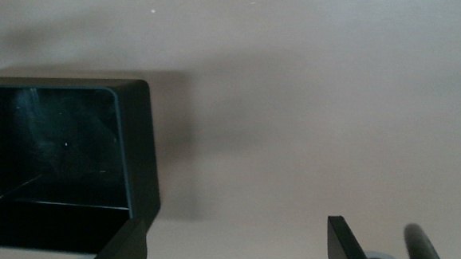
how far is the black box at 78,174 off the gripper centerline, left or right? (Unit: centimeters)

26.9 cm left

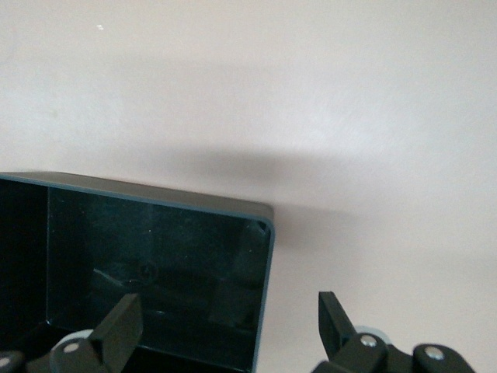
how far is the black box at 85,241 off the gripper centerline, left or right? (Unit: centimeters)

20.6 cm left

